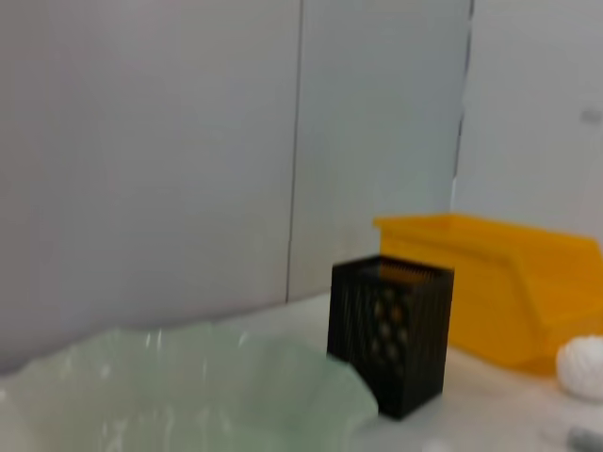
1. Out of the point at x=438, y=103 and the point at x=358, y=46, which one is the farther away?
the point at x=438, y=103
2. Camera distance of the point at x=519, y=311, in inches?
20.1 in
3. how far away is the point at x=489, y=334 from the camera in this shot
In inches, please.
21.4 in
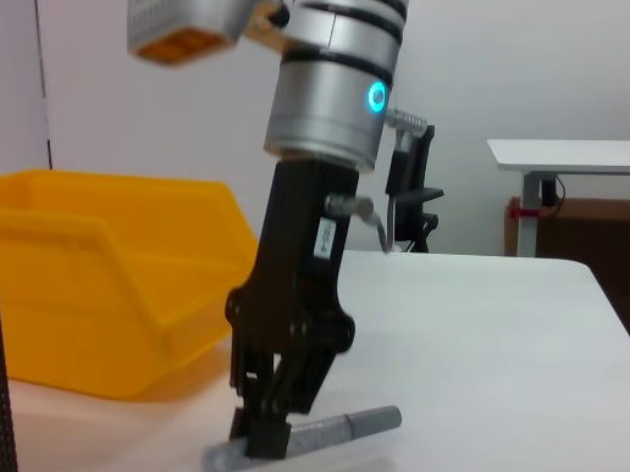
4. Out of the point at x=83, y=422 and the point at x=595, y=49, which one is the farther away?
the point at x=595, y=49
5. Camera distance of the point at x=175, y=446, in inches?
16.4 in
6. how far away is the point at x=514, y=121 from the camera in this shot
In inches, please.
104.2 in
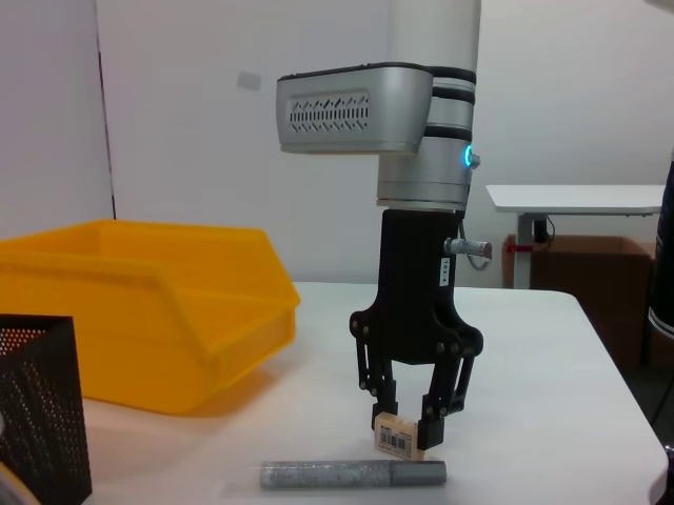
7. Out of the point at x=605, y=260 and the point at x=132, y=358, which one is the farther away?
the point at x=605, y=260
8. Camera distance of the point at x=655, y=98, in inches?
98.8 in
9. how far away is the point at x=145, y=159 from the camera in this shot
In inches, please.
33.9 in
